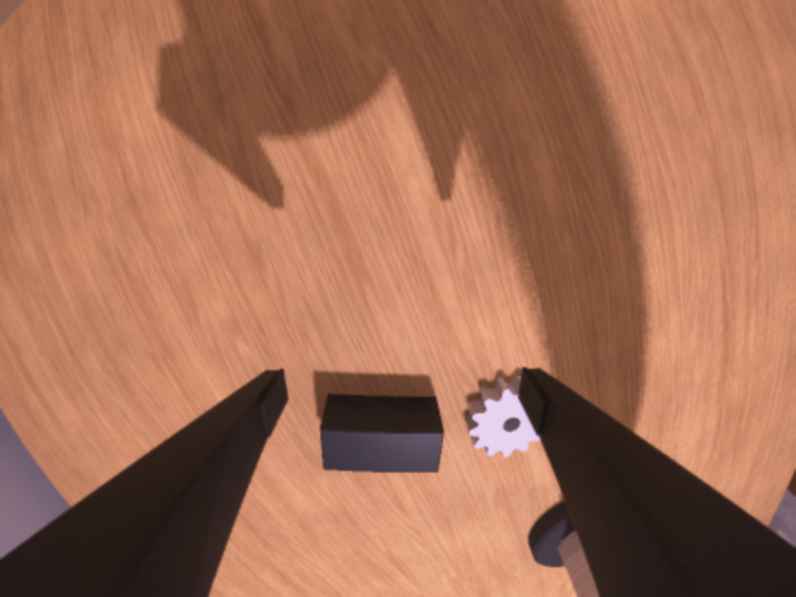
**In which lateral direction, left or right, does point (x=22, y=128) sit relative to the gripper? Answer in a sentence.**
Horizontally, point (x=22, y=128) is offset from the gripper to the left.

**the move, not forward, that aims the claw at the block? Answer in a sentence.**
Lining up the fingers on the block means moving them 1.0 centimeters left and 6.4 centimeters down.

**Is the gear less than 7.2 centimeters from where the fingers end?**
No.

